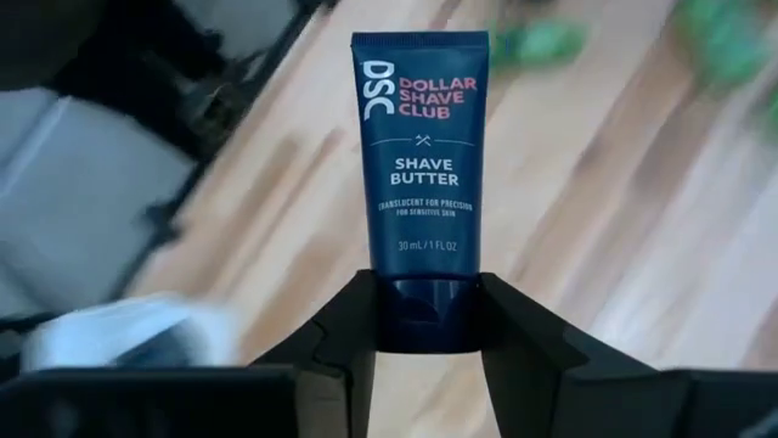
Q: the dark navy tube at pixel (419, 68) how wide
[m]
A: 0.029 m
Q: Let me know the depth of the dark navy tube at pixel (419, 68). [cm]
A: 9.6 cm
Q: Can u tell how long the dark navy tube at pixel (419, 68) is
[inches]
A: 3.1 in
